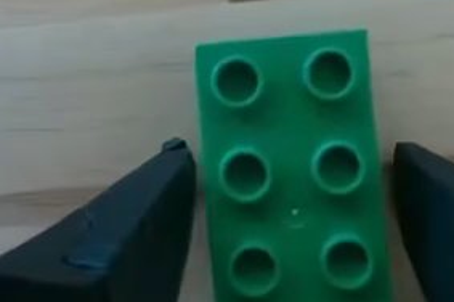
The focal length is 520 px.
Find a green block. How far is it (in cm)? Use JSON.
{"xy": [284, 92], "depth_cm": 9.0}
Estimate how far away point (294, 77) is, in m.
0.09
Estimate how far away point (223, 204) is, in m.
0.09
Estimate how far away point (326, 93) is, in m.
0.09
